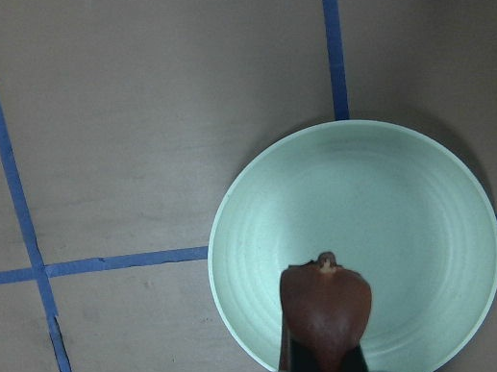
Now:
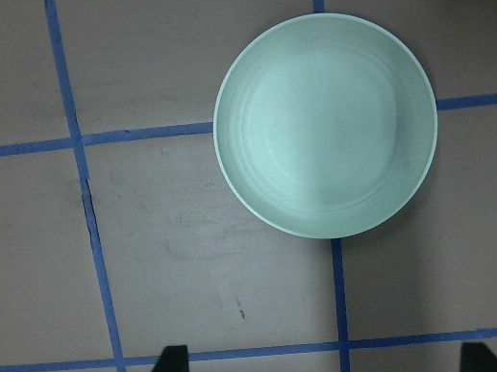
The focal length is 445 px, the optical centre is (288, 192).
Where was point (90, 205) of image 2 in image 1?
[61, 345]
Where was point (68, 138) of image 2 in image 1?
[29, 269]
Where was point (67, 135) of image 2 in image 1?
[28, 264]
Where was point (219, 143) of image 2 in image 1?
[216, 278]
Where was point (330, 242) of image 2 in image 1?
out of view
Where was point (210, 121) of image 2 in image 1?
[204, 246]
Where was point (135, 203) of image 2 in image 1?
[115, 343]
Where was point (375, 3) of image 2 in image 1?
[415, 96]
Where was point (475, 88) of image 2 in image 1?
out of view
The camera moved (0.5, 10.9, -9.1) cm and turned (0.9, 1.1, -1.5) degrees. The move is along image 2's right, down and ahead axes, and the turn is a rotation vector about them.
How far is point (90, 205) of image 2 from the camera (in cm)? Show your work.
Match in image 1: (61, 345)
Lens distortion: small
Without the rotation = (61, 345) rotated by (-0.9, -1.1, 1.5) degrees = (45, 348)
Parallax in y = 348 - 205 = 143 px
Pixels from centre = 348 - 192 = 156 px
Depth = (focal length * move down - pixels from centre * move ahead) / parallax = (445 * 10.9 - 156 * (-9.1)) / 143 = (4850.5 - (-1419.6)) / 143 = 6270.1 / 143 = 43.8 cm
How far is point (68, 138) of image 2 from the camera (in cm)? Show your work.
Match in image 1: (29, 269)
Lens distortion: small
Without the rotation = (29, 269) rotated by (-0.9, -1.1, 1.5) degrees = (15, 270)
Parallax in y = 270 - 138 = 132 px
Pixels from centre = 270 - 192 = 78 px
Depth = (focal length * move down - pixels from centre * move ahead) / parallax = (445 * 10.9 - 78 * (-9.1)) / 132 = (4850.5 - (-709.8)) / 132 = 5560.3 / 132 = 42.1 cm
